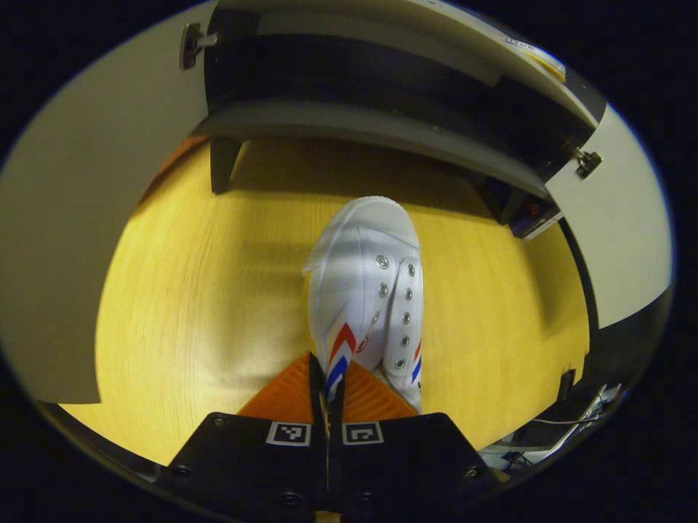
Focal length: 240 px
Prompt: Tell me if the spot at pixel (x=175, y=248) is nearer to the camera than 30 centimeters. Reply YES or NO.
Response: YES

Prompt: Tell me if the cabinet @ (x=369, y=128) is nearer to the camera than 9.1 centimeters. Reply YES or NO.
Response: NO

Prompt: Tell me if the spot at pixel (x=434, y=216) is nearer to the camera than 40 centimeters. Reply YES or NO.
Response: YES

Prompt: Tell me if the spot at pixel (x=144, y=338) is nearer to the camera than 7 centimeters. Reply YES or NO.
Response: NO

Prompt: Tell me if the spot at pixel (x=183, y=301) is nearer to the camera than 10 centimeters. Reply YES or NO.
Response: NO

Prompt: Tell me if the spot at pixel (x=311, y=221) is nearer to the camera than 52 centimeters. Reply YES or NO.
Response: YES

